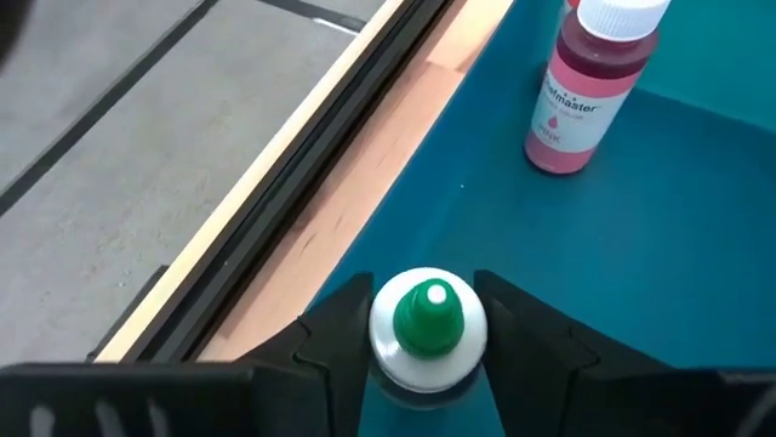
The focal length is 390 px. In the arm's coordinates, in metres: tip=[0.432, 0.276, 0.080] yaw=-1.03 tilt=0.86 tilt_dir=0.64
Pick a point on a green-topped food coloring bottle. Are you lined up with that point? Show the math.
Green-topped food coloring bottle: pixel (427, 318)
Where the gripper would land, going straight down: (427, 291)
Offset right in the image ~ 0.000 m
Offset up in the image ~ -0.015 m
Image right, in the arm's axes = (cos(yaw), sin(yaw)) = (cos(-1.03), sin(-1.03)) = (0.515, -0.857)
Image up, in the arm's axes = (-sin(yaw), cos(yaw)) = (0.857, 0.515)
Move = offset right * image right + offset up * image up = 0.000 * (0.515, -0.857) + (-0.015) * (0.857, 0.515) = (-0.013, -0.008) m
Goal = tip + move = (0.432, 0.276) + (-0.013, -0.008) = (0.419, 0.268) m
Length of the move = sqrt((-0.013)**2 + (-0.008)**2) = 0.015 m
Lined up (within 0.02 m)? 0.015 < 0.02, so yes
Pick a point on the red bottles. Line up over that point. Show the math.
Red bottles: pixel (588, 85)
Where the gripper would land, going straight down: (427, 291)
Offset right in the image ~ 0.066 m
Offset up in the image ~ 0.084 m
Image right, in the arm's axes = (cos(yaw), sin(yaw)) = (cos(-1.03), sin(-1.03)) = (0.515, -0.857)
Image up, in the arm's axes = (-sin(yaw), cos(yaw)) = (0.857, 0.515)
Move = offset right * image right + offset up * image up = 0.066 * (0.515, -0.857) + 0.084 * (0.857, 0.515) = (0.106, -0.013) m
Goal = tip + move = (0.432, 0.276) + (0.106, -0.013) = (0.538, 0.263) m
Length of the move = sqrt(0.106**2 + (-0.013)**2) = 0.107 m
Already lined up (within 0.02 m)? 0.107 >= 0.02, so no
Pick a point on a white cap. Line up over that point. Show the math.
White cap: pixel (391, 350)
Where the gripper would land, going straight down: (427, 291)
Offset right in the image ~ -0.008 m
Offset up in the image ~ -0.020 m
Image right, in the arm's axes = (cos(yaw), sin(yaw)) = (cos(-1.03), sin(-1.03)) = (0.515, -0.857)
Image up, in the arm's axes = (-sin(yaw), cos(yaw)) = (0.857, 0.515)
Move = offset right * image right + offset up * image up = -0.008 * (0.515, -0.857) + (-0.020) * (0.857, 0.515) = (-0.021, -0.003) m
Goal = tip + move = (0.432, 0.276) + (-0.021, -0.003) = (0.411, 0.273) m
Length of the move = sqrt((-0.021)**2 + (-0.003)**2) = 0.021 m
Already lined up (within 0.02 m)? 0.021 >= 0.02, so no
